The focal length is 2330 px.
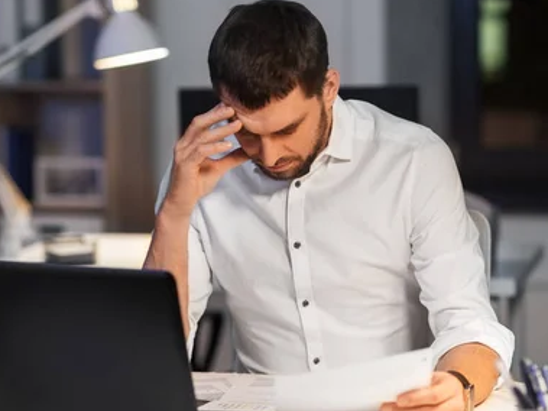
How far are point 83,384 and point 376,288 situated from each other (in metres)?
0.97

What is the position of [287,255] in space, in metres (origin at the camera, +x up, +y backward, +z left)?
(-0.08, -3.92, -0.02)

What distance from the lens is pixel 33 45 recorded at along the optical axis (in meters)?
6.72

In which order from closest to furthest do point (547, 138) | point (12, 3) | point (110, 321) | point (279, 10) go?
point (110, 321) < point (279, 10) < point (12, 3) < point (547, 138)

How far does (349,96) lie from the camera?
15.3 ft

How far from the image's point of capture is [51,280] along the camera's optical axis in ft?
9.83

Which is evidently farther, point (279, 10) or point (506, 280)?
point (506, 280)

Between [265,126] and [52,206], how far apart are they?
4048 millimetres

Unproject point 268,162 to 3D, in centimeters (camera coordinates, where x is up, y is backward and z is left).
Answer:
(7, -365, 1)

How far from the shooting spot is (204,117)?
11.8 ft

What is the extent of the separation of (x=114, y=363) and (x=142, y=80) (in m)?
4.72

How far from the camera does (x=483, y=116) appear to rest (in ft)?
29.0

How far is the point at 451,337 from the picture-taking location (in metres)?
3.52

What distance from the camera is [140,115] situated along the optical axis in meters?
7.69

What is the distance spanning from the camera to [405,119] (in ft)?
14.5

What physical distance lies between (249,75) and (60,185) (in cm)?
423

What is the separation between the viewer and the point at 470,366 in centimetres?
338

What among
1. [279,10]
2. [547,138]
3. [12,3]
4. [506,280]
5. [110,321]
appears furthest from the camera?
[547,138]

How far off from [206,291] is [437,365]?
63 centimetres

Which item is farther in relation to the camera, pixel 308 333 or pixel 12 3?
pixel 12 3

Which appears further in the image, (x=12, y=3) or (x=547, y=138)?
(x=547, y=138)

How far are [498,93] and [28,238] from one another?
9.08 ft

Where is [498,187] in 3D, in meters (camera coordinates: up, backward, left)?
(0.07, -8.69, -0.84)
